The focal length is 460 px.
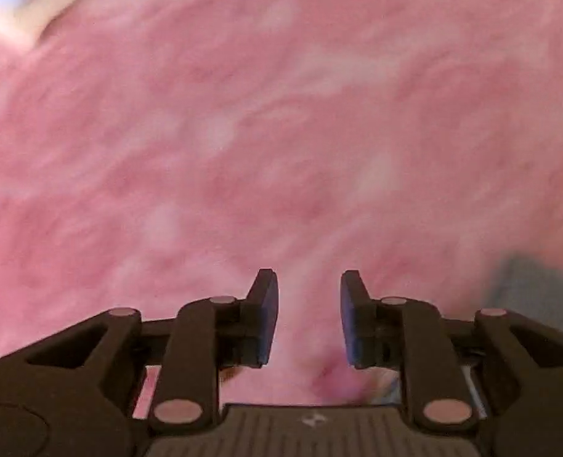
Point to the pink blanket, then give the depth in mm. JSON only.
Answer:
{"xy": [353, 72], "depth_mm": 264}

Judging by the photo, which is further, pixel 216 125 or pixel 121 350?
pixel 216 125

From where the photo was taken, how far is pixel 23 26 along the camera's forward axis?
0.242 m

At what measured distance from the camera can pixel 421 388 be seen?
0.223ft

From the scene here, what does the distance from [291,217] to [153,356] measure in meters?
0.156

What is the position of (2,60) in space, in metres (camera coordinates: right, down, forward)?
(-0.190, -0.105, 0.250)

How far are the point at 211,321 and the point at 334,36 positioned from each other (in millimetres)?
228

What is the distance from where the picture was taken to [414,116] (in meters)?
0.261

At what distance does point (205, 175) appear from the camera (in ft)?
0.807

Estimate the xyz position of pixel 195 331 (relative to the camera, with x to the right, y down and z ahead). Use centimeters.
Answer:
(-1.7, 2.1, 8.9)

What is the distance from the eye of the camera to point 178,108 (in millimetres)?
252

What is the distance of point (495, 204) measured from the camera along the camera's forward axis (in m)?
0.253

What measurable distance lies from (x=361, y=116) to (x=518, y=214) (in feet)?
0.375

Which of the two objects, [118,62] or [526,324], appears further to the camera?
[118,62]

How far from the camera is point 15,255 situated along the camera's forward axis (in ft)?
0.752

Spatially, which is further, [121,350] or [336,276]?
[336,276]

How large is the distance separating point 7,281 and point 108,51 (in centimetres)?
15.2

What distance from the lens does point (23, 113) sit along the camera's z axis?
0.245 m
